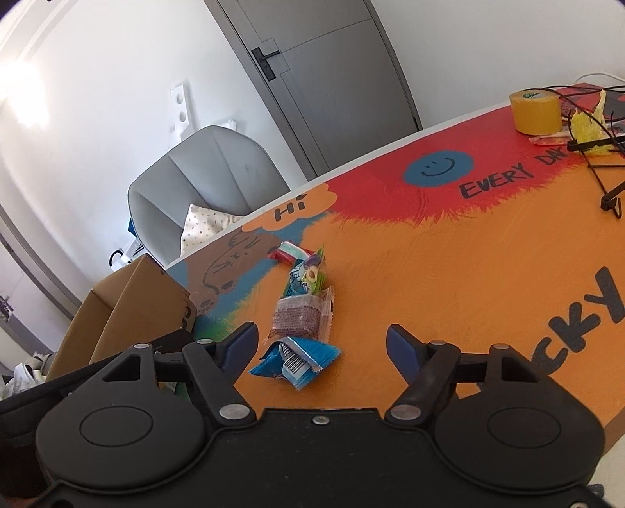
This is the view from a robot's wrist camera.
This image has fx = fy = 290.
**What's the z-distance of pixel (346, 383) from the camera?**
19.0 cm.

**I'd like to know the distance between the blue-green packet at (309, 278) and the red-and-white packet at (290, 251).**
6.7 cm.

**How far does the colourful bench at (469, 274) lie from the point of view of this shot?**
20.8 cm.

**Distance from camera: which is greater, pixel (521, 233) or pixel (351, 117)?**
Pixel (351, 117).

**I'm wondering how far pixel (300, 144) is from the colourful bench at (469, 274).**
171.8 cm.

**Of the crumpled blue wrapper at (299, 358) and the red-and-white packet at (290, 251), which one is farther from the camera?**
The red-and-white packet.

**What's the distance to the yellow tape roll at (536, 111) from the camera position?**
26.6 cm.

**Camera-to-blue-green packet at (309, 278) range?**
24.8 cm.

